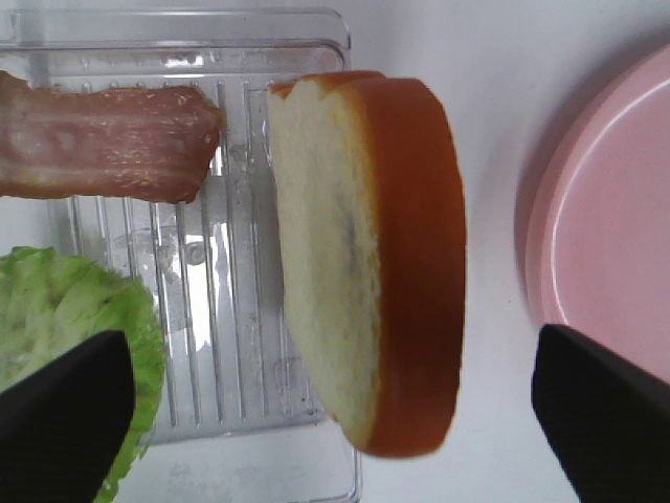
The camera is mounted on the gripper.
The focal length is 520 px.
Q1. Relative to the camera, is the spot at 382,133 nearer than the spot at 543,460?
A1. Yep

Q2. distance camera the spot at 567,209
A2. 9.8 inches

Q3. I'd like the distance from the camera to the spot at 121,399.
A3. 4.5 inches

